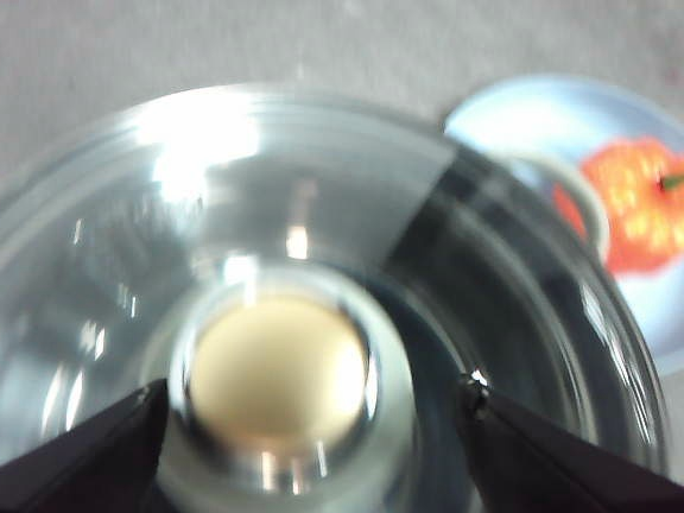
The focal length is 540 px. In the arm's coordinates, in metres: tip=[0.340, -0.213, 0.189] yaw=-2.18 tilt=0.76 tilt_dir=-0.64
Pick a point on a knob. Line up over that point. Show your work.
Knob: pixel (279, 371)
Spot straight below the gripper: (312, 394)
Error right in the picture ≈ -0.008 m
Error up in the picture ≈ 0.001 m
Picture right, in the arm's axes = (cos(yaw), sin(yaw)) = (cos(-2.18), sin(-2.18)) = (-0.572, -0.820)
Picture up, in the arm's axes = (-sin(yaw), cos(yaw)) = (0.820, -0.572)
Move = error right * picture right + error up * picture up = -0.008 * (-0.572, -0.820) + 0.001 * (0.820, -0.572) = (0.005, 0.006) m
Target = tip + move = (0.340, -0.213) + (0.005, 0.006) = (0.345, -0.207) m
Distance to move = sqrt(0.005^2 + 0.006^2) = 0.008 m
Lined up to begin with (within 0.02 m)? 0.008 < 0.02, so yes
